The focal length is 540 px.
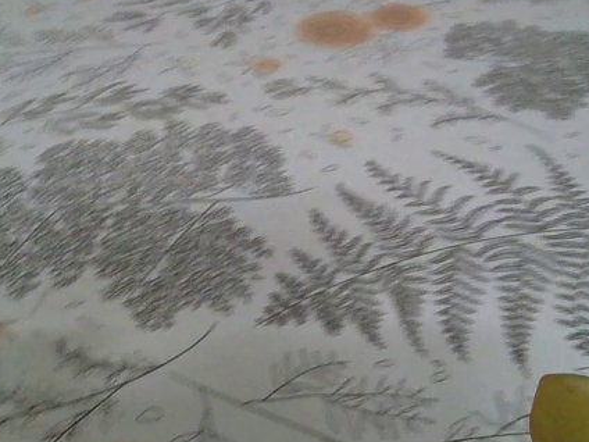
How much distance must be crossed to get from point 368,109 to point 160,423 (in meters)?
0.168

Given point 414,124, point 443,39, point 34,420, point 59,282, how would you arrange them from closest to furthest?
point 34,420
point 59,282
point 414,124
point 443,39

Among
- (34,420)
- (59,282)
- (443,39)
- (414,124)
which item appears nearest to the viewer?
(34,420)

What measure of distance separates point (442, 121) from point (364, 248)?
87 mm

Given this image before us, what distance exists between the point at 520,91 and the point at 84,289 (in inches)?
8.69

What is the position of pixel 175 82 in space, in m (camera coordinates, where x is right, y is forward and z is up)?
(-0.060, 0.266, 0.069)

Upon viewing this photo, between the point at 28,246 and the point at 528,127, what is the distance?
0.219 meters

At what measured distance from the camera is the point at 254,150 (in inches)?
9.23

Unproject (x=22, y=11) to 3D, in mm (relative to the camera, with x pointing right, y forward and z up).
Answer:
(-165, 312, 127)

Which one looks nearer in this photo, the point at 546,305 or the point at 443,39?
the point at 546,305

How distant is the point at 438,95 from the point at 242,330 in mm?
158

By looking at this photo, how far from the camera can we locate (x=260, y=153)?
23.4 cm

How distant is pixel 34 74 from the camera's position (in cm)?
26.9

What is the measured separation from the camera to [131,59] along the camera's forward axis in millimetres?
280

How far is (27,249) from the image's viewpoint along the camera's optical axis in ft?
0.636

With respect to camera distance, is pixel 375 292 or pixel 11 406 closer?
pixel 11 406

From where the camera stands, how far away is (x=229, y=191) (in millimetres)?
218

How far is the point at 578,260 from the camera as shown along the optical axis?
0.661 ft

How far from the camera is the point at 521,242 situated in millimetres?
206

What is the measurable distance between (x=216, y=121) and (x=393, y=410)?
0.148 m

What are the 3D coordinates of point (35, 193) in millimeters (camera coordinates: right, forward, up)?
(-106, 212, 11)

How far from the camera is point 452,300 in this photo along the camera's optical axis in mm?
188

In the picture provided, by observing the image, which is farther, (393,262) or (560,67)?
(560,67)
